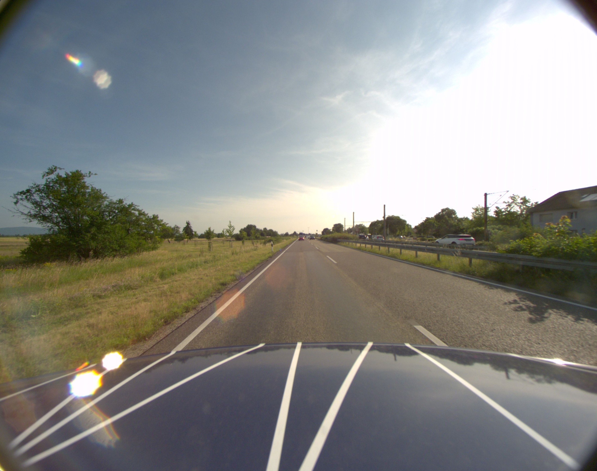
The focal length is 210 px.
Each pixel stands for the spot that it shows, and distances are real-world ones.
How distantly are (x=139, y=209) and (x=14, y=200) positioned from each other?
7583 mm

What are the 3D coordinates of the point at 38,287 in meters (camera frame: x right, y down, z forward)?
(-11.83, 2.24, 9.50)

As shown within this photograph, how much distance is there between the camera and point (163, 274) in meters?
11.8

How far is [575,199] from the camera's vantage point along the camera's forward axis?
33.1 m

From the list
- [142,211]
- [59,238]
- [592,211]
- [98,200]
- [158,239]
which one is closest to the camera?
[59,238]

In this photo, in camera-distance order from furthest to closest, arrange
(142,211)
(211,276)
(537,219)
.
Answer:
(537,219) → (142,211) → (211,276)

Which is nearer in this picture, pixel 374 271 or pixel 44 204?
pixel 374 271

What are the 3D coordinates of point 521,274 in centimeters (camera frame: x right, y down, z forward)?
(687, 113, 649)

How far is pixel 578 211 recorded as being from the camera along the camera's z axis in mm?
31353

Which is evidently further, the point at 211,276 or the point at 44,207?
the point at 44,207

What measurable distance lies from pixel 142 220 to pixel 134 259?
686cm

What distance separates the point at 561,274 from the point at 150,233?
27.9 metres

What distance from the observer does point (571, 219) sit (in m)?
32.4

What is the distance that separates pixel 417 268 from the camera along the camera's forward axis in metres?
9.56

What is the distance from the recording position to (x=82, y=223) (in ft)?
50.2

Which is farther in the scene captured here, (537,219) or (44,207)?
(537,219)

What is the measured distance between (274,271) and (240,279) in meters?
1.98

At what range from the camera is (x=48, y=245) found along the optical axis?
573 inches

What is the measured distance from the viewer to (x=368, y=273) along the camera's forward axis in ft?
29.2

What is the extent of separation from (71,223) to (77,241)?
6.89 ft

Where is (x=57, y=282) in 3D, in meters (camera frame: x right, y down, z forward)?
(-11.56, 2.11, 10.00)

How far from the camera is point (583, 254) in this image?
4.85 meters

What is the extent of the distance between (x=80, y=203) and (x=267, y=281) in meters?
16.0
